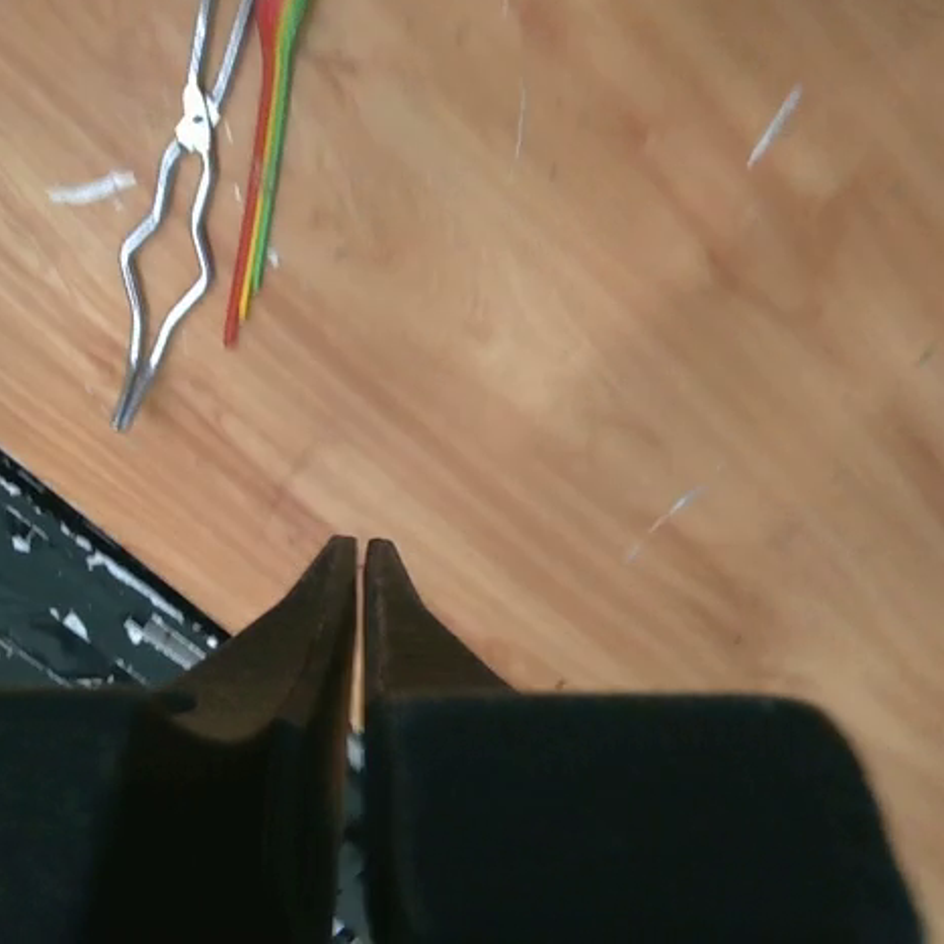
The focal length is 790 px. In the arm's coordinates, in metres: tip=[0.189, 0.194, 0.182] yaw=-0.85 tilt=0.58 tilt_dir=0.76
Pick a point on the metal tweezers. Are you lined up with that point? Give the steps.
Metal tweezers: pixel (191, 138)
Where the gripper would land: (390, 379)
Offset right in the image ≈ -0.072 m
Offset up in the image ≈ 0.090 m
Image right, in the arm's axes = (cos(yaw), sin(yaw)) = (cos(-0.85), sin(-0.85)) = (0.660, -0.751)
Image up, in the arm's axes = (-sin(yaw), cos(yaw)) = (0.751, 0.660)
Move = offset right × image right + offset up × image up = -0.072 × (0.660, -0.751) + 0.090 × (0.751, 0.660) = (0.020, 0.113) m
Target = tip + move = (0.189, 0.194) + (0.020, 0.113) = (0.209, 0.307) m
Length of the move = √(0.020² + 0.113²) = 0.115 m
Lined up (within 0.02 m)? 0.115 ≥ 0.02, so no
